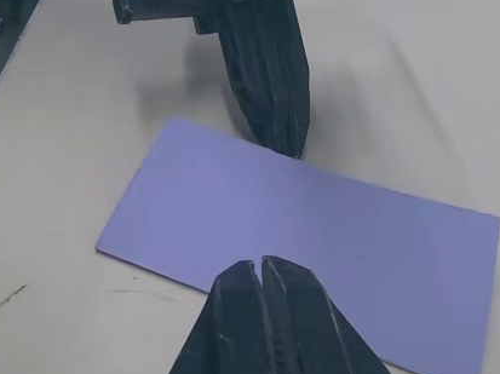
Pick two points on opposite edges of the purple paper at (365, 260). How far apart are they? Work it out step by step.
True span ~ 14.6 cm
Edges: (138, 173), (489, 308)
Span in pixels = sqrt((489 - 138)**2 + (308 - 173)**2) = 376 px
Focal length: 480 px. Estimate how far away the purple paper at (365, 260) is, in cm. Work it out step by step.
Distance = focal length * true span / span in pixels = 480 * 14.6 / 376 = 18.6 cm
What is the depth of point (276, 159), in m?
0.206
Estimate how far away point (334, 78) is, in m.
0.247
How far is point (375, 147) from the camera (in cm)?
22.0
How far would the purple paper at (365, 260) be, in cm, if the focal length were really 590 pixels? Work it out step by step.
Distance = focal length * true span / span in pixels = 590 * 14.6 / 376 = 22.9 cm
